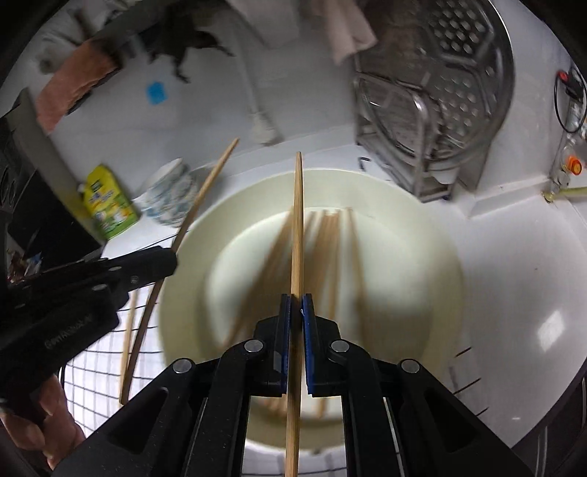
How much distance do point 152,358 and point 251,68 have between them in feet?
1.593

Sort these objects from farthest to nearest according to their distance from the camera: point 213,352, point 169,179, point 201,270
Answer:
point 169,179
point 201,270
point 213,352

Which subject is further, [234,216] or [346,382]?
[234,216]

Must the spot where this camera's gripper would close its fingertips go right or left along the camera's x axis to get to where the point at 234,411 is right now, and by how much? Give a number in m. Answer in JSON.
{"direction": "left", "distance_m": 0.017}

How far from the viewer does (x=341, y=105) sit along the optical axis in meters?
0.379

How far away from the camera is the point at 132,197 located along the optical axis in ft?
1.438

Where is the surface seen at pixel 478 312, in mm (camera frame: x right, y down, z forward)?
(214, 72, 192)

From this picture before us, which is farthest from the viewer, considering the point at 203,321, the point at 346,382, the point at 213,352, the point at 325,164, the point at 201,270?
the point at 325,164

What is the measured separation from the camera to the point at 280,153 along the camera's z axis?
435 millimetres

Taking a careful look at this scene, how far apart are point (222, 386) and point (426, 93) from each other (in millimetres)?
320

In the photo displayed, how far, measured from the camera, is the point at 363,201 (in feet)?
0.876

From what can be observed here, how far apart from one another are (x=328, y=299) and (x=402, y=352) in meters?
0.091

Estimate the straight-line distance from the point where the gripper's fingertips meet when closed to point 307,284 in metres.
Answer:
0.110

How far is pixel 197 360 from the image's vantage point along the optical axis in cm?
20.0

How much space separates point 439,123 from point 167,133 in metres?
0.463

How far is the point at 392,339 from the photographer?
0.185 m

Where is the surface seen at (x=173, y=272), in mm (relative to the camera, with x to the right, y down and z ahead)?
(-81, 15, 135)

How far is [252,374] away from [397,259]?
8.32 inches

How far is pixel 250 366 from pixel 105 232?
0.609m

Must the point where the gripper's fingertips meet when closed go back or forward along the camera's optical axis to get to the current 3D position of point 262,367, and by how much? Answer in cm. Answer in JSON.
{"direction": "back", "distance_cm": 5.8}

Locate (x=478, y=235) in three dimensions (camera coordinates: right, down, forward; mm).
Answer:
(269, -22, 248)

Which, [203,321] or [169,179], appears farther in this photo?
[169,179]

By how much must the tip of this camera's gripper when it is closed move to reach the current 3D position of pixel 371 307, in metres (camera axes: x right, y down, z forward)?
(0.075, 0.020, 0.079)

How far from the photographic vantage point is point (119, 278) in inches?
3.45

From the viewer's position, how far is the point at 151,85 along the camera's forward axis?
0.228 meters

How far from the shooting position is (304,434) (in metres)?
0.134
